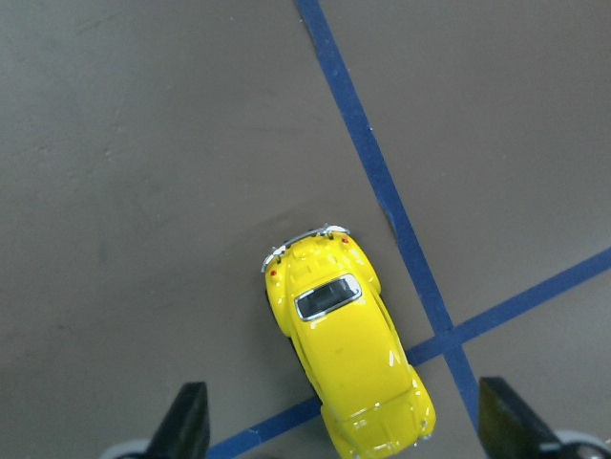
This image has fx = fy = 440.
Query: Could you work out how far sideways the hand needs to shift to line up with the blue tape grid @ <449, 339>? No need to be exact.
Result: Probably 0.06 m right.
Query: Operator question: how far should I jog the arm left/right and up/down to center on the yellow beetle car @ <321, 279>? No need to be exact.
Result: Move the gripper 0.01 m left and 0.04 m up.
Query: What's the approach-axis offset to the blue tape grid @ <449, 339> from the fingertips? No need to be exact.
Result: Around 0.05 m forward.
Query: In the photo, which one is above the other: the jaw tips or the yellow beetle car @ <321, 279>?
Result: The yellow beetle car @ <321, 279> appears above the jaw tips in the photo.
